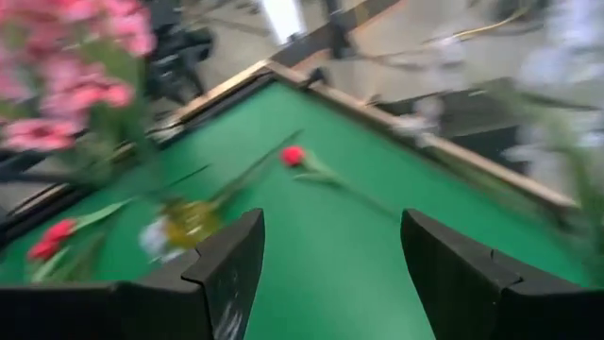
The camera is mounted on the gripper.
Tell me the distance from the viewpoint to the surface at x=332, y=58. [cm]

It's about 288.9 cm away.

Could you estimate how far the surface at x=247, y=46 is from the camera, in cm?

Somewhere near 386.3 cm.

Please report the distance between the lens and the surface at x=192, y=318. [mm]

About 53 mm.

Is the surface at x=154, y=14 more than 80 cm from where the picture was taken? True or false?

False.

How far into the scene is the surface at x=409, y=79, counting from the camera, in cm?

Roughly 220.7 cm from the viewpoint.

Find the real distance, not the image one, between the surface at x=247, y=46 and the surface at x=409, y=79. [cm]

Straight line: 241.4 cm.

